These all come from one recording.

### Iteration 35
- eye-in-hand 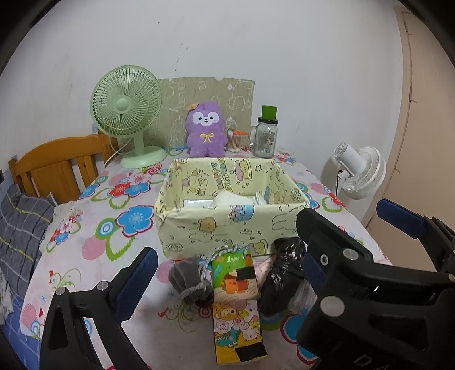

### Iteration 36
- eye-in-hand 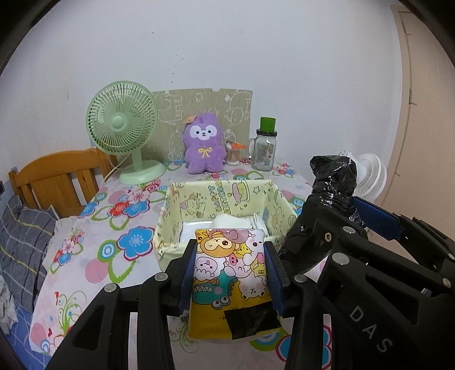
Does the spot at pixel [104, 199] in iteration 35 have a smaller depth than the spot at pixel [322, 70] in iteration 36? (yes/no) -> Yes
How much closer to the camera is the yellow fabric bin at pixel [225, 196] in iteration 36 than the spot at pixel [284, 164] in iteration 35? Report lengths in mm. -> 247 millimetres
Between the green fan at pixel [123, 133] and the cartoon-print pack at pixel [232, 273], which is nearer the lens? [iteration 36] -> The cartoon-print pack
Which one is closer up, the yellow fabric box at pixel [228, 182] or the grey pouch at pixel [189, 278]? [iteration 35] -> The grey pouch
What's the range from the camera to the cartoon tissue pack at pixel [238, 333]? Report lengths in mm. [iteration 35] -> Approximately 142 millimetres
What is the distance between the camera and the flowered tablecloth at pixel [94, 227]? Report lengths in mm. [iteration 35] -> Approximately 277 millimetres
